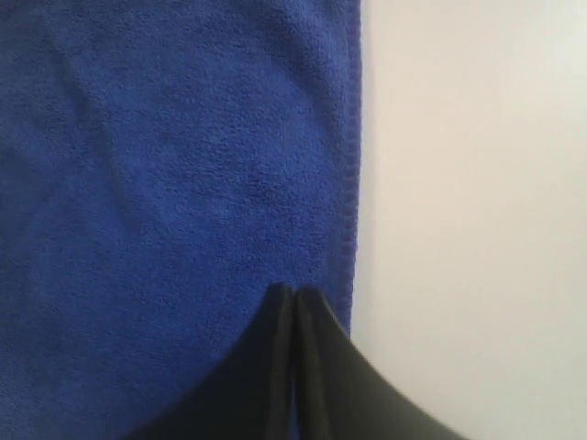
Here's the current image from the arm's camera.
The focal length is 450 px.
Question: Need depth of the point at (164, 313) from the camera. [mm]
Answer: About 169 millimetres.

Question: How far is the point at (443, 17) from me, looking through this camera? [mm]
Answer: Looks like 177 millimetres.

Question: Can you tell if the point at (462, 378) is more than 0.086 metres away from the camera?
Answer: yep

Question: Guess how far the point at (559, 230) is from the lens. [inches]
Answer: Maybe 6.3 inches.

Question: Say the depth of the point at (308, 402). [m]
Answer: 0.069 metres.

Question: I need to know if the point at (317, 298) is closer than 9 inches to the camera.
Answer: yep

